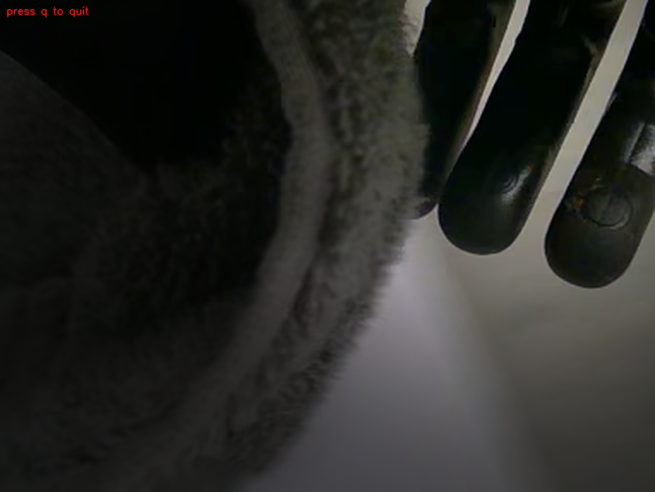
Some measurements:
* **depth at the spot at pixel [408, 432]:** 52 cm
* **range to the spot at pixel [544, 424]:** 60 cm
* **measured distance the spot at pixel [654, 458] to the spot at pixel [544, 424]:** 10 cm
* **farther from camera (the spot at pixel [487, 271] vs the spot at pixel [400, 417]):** the spot at pixel [487, 271]
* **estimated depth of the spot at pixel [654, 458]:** 55 cm
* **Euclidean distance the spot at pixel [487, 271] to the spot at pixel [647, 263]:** 14 cm
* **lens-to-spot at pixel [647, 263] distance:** 56 cm
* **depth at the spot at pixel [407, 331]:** 59 cm
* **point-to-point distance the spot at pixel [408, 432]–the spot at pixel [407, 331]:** 10 cm
